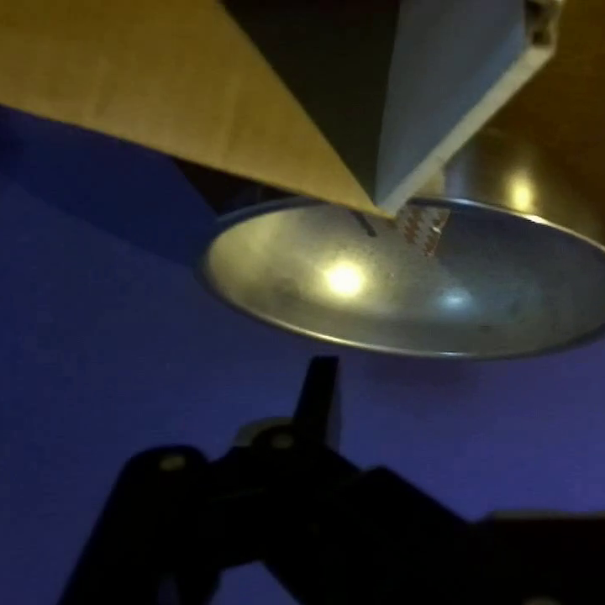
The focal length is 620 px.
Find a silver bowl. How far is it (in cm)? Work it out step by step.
Pixel: (485, 278)
Edges: (259, 319), (597, 220)
Size in the image = √((597 − 259)² + (319 − 220)²) = 352 px
Real size ≈ 17.2 cm
Depth = focal length × real size / size in the image = 620 × 17.2 / 352 = 30.3 cm
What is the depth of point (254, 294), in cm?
31.6
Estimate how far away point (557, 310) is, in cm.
31.9
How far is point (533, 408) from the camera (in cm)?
42.5
